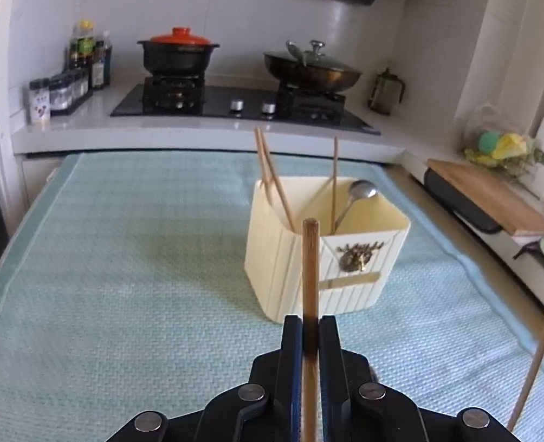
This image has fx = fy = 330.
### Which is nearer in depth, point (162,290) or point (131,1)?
point (162,290)

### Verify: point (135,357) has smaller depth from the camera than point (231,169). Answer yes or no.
yes

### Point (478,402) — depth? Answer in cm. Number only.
29.0

